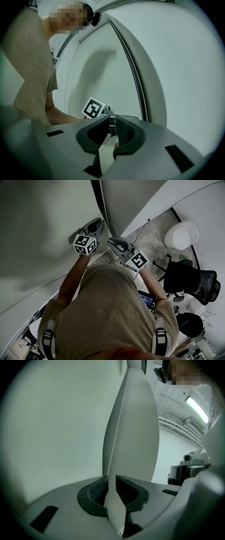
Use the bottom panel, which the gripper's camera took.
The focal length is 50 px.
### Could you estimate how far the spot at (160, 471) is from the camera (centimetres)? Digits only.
134.9

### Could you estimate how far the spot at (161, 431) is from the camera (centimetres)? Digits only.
150.3

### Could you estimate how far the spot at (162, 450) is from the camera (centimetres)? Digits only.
143.7

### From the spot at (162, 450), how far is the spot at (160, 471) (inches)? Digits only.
28.8

